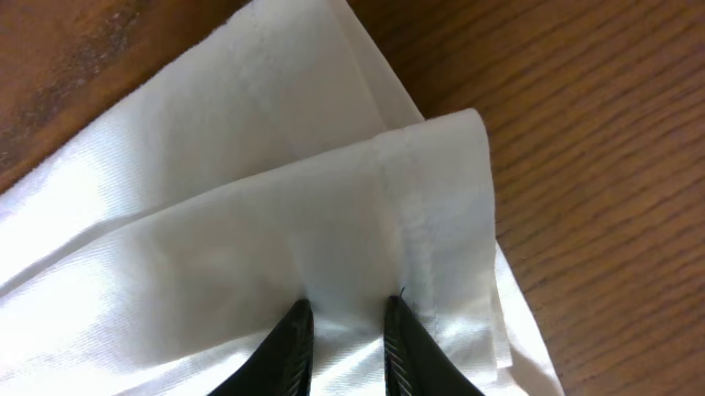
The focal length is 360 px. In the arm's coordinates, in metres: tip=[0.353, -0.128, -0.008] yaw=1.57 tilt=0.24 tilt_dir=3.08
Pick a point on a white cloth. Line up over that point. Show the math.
White cloth: pixel (170, 242)
Spot straight below the gripper: (348, 326)
Error right in the image ≈ -0.046 m
Error up in the image ≈ 0.023 m
Image right, in the arm's axes = (cos(yaw), sin(yaw)) = (cos(1.57), sin(1.57)) = (0.001, 1.000)
Image up, in the arm's axes = (-sin(yaw), cos(yaw)) = (-1.000, 0.001)
Move = error right × image right + error up × image up = -0.046 × (0.001, 1.000) + 0.023 × (-1.000, 0.001) = (-0.023, -0.046) m
Goal = tip + move = (0.353, -0.128) + (-0.023, -0.046) = (0.330, -0.174) m
Length of the move = √((-0.023)² + (-0.046)²) = 0.051 m
Lined up before moving (within 0.02 m)? 0.051 ≥ 0.02, so no
